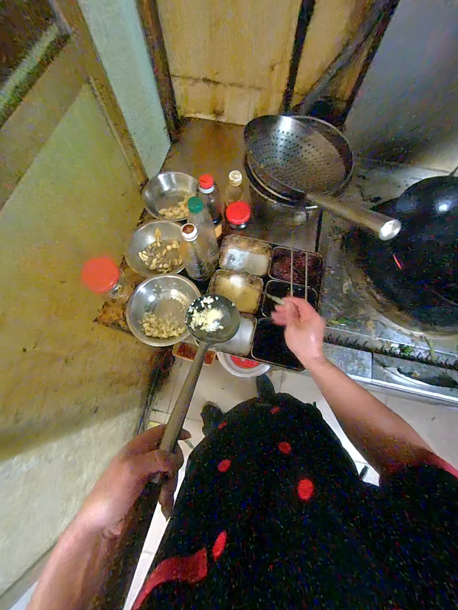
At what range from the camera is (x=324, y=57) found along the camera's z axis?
25.14 inches

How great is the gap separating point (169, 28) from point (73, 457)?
130.8 cm

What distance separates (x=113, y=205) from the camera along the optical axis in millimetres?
599

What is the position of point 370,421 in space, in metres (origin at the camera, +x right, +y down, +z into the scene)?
(0.234, 0.193, 0.371)

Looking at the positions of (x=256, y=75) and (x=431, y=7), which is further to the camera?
(x=256, y=75)

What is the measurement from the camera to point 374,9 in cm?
52.9

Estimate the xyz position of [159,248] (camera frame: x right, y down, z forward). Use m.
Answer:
(-0.215, -0.173, 0.692)

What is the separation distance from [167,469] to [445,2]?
0.987 metres

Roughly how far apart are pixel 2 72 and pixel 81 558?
1.978ft

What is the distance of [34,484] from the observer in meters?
0.543

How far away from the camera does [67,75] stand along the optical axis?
0.402 metres

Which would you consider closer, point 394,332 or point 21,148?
point 21,148

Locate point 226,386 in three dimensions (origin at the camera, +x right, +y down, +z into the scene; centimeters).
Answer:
(-1.6, 48.1, 131.5)

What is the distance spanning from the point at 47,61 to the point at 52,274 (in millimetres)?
359

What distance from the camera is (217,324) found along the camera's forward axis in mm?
548

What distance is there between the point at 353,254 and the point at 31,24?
816mm

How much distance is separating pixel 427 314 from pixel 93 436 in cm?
111.1

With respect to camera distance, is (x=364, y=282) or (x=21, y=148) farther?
(x=364, y=282)

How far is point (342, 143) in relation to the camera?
610mm

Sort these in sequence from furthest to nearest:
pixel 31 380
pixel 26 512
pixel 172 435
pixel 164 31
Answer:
pixel 164 31 > pixel 26 512 > pixel 31 380 > pixel 172 435

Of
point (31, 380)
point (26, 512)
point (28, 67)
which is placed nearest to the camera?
point (28, 67)

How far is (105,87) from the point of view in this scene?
0.486m

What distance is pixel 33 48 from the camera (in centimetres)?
34.0
